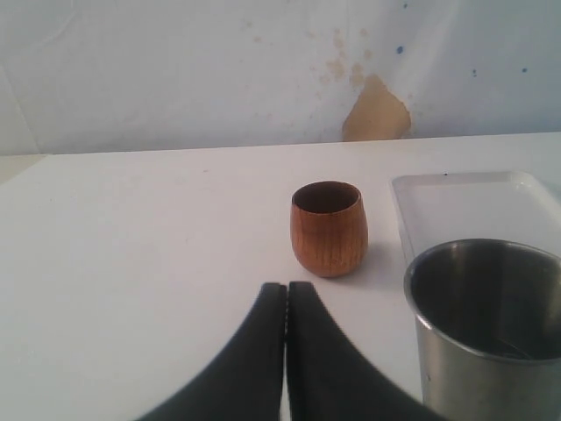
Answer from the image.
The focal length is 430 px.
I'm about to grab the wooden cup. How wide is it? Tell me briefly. The wooden cup measures 71 millimetres across.
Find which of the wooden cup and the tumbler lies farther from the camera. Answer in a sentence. In terms of distance to the camera, between the wooden cup and the tumbler the larger belongs to the wooden cup.
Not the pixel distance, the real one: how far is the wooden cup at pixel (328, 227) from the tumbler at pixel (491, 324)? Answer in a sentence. A string stretched from the wooden cup to the tumbler would measure 147 millimetres.
